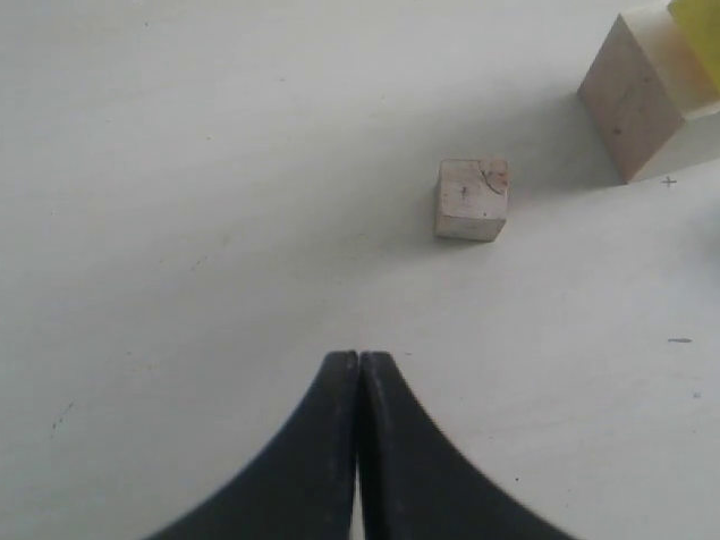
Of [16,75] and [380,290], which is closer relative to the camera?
[380,290]

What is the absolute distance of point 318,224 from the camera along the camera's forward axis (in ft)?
1.239

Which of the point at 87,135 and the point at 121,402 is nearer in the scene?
the point at 121,402

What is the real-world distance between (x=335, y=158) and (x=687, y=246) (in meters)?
0.238

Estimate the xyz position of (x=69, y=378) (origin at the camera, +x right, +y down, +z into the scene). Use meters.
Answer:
(-0.181, 0.067, 0.355)

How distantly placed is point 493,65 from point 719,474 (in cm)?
29.7

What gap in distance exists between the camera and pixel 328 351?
1.155 ft

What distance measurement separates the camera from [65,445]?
343 millimetres

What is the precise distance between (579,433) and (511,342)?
2.47 inches

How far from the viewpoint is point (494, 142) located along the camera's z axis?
0.389 m

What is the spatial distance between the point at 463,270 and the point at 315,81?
0.180 meters

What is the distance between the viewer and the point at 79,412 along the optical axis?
0.348 m

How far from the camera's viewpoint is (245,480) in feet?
0.236

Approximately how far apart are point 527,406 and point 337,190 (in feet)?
0.605

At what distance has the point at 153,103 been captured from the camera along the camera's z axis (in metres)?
0.412

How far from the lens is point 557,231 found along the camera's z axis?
0.368 metres

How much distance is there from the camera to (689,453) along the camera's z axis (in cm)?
32.5

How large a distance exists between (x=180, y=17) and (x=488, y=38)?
0.240m

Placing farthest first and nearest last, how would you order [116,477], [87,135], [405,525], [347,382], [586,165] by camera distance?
[87,135], [586,165], [116,477], [347,382], [405,525]

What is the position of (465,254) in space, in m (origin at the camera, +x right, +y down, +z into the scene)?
(0.069, -0.010, 0.366)

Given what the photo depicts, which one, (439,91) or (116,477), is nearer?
(116,477)

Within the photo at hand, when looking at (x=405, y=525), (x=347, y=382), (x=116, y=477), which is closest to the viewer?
(x=405, y=525)

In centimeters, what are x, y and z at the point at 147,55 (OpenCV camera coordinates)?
(-16.3, -16.6, 42.6)
